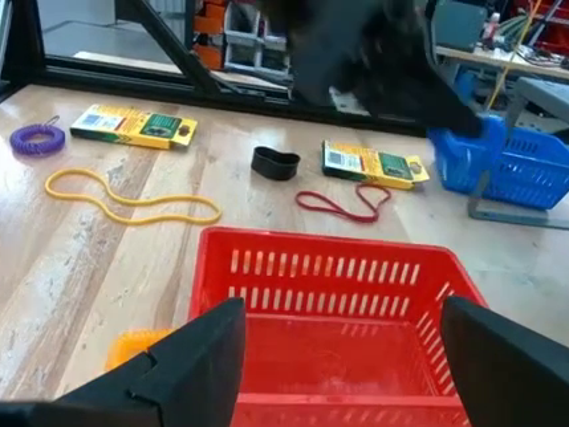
- Is the basket @ [330, 330] less than 29 centimeters from the gripper's fingertips? Yes or no?
- Yes.
